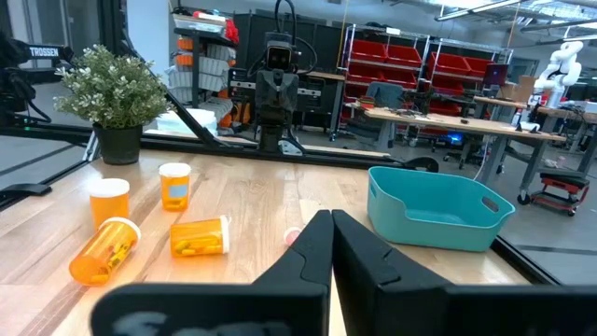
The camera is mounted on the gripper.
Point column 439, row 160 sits 4.2 meters from the camera.
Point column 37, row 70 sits 0.7 meters from the camera.
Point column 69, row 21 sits 4.5 meters from the camera.
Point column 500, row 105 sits 3.6 meters from the camera.
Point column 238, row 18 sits 4.1 meters from the camera.
